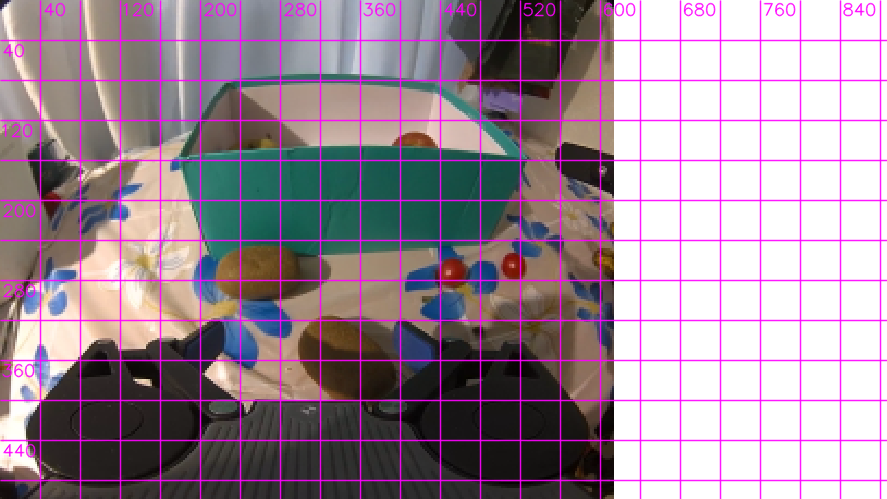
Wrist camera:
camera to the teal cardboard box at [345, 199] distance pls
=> 8.1 inches
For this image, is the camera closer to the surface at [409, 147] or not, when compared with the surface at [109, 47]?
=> yes
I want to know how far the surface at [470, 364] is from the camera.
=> 3.2 inches
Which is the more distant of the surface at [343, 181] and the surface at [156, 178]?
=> the surface at [156, 178]
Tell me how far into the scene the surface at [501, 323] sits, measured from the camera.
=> 7.9 inches
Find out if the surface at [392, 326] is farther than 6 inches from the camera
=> yes
